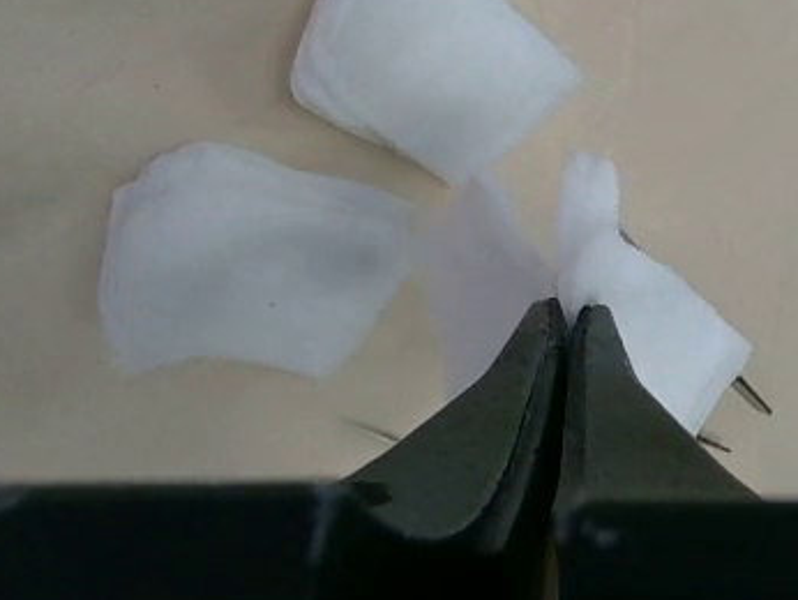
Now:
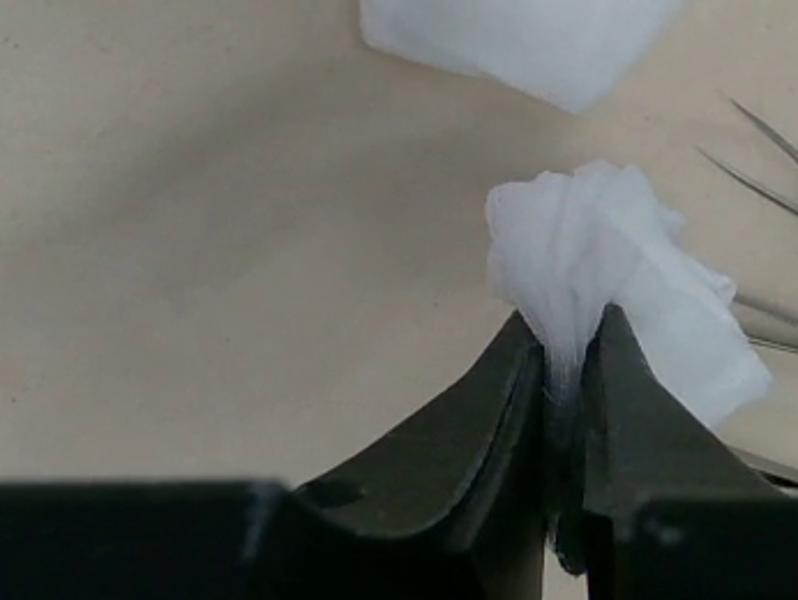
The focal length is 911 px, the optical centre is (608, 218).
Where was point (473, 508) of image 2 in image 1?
on the gripper
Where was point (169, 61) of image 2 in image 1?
[100, 89]
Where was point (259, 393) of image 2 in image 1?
[125, 417]
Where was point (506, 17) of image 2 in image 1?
[415, 93]
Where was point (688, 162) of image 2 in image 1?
[542, 239]
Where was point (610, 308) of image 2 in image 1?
moved
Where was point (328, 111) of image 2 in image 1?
[240, 155]
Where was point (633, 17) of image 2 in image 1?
[518, 109]
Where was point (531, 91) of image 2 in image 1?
[424, 160]
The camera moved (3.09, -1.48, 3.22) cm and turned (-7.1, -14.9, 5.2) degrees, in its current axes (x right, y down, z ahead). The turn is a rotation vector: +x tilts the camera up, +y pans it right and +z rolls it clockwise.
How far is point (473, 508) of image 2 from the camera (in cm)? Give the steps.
Same point in image 1: it moves with the camera, so can't triangulate
Estimated depth ≈ 6.9 cm
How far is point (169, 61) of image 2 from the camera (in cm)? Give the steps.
Same point in image 1: (100, 89)
Lens distortion: small
With the camera's turn undone = (100, 89) rotated by (7.1, 14.9, -5.2) degrees = (356, 23)
Disparity in x = 356 - 169 = 187 px
Pixels from centre = 356 - 608 = -252 px
Depth = (focal length × move right - pixels from centre × move ahead) / disparity = (911 × 3.09 - (-252) × 3.22) / 187 = (2814.99 - (-811.44)) / 187 = 3626.43 / 187 = 19.4 cm
